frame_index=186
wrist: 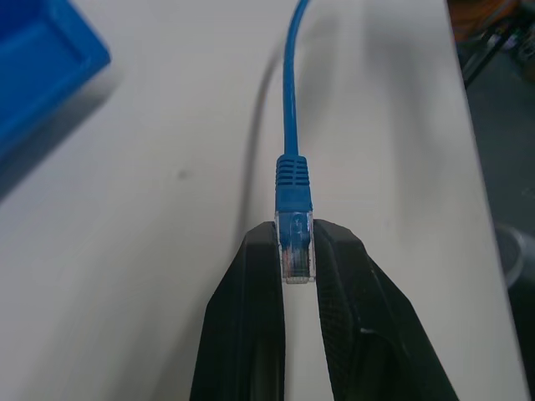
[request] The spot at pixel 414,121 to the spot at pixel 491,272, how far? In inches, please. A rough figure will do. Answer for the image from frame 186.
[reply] 4 in
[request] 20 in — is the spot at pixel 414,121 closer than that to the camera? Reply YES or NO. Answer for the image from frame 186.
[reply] YES
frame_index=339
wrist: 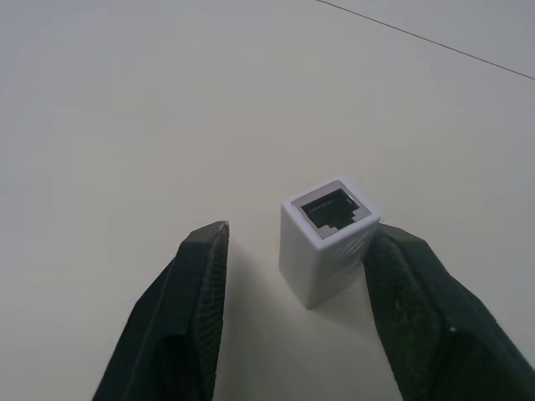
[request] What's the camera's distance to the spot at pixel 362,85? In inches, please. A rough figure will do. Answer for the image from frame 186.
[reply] 9 in
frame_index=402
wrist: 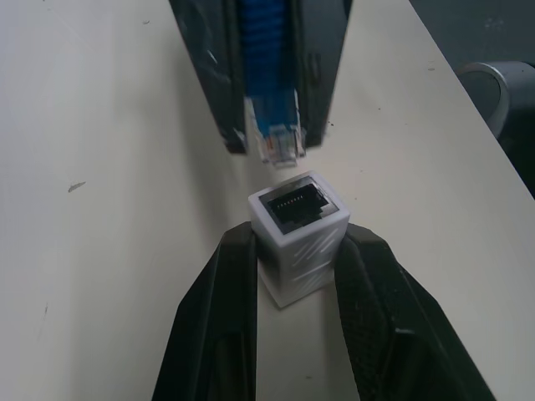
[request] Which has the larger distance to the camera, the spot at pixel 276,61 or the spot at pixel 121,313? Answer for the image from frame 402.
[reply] the spot at pixel 121,313
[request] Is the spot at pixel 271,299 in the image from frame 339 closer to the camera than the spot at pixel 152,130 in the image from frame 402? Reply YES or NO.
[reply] YES
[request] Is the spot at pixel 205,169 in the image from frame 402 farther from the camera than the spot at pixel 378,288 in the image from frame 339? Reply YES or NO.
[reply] YES
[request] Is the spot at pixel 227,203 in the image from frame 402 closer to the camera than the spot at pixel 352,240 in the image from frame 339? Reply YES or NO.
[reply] NO
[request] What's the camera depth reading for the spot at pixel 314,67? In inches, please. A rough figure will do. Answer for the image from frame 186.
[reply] 9 in
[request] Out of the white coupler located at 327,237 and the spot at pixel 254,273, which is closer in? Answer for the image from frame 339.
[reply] the white coupler located at 327,237
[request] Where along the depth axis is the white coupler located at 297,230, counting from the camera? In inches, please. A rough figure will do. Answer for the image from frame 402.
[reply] 3 in
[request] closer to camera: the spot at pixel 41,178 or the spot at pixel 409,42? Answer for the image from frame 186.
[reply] the spot at pixel 41,178
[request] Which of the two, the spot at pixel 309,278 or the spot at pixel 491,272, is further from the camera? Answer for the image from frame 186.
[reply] the spot at pixel 491,272
